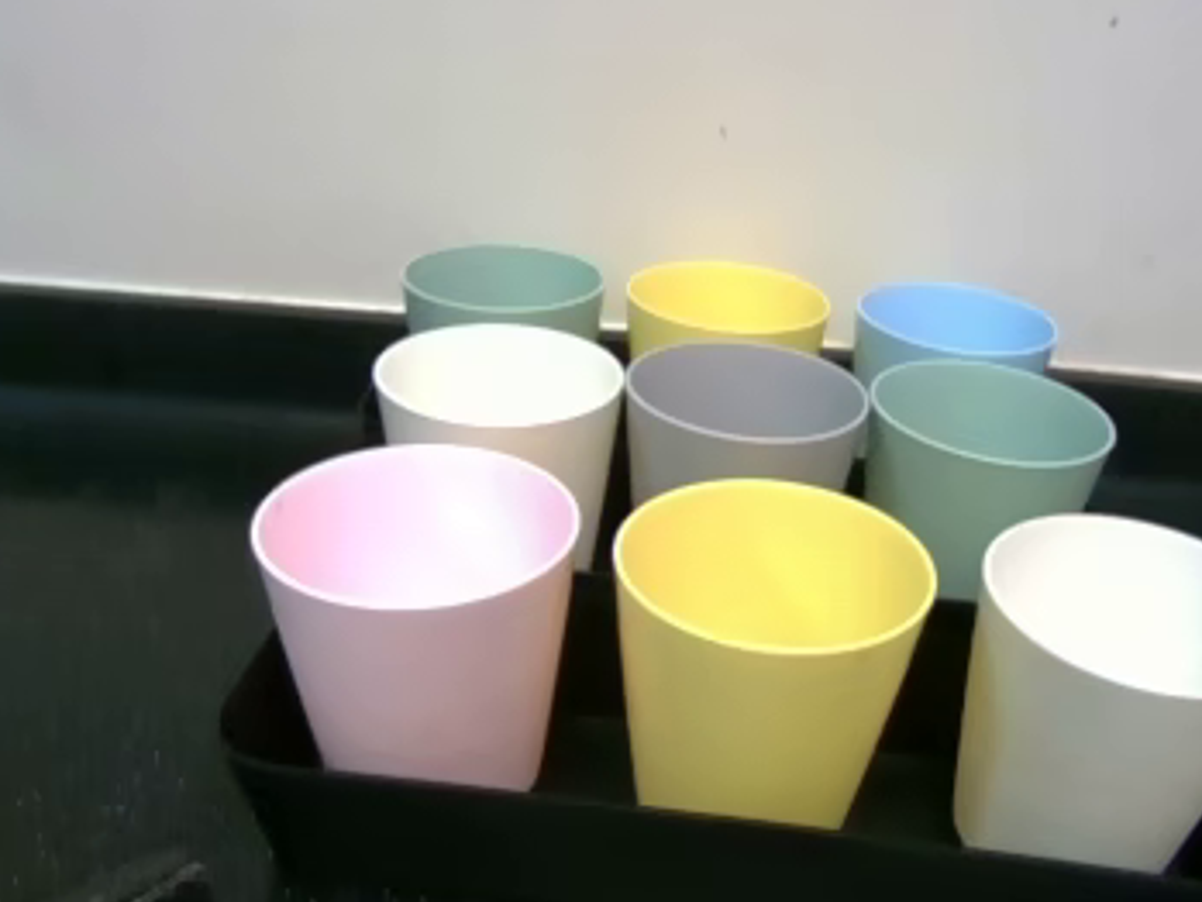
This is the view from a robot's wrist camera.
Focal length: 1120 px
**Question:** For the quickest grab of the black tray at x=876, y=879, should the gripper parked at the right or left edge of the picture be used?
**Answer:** right

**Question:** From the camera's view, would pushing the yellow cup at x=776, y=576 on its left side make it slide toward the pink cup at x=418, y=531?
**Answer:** no

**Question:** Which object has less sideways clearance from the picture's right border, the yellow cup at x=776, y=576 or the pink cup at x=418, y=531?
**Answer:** the yellow cup

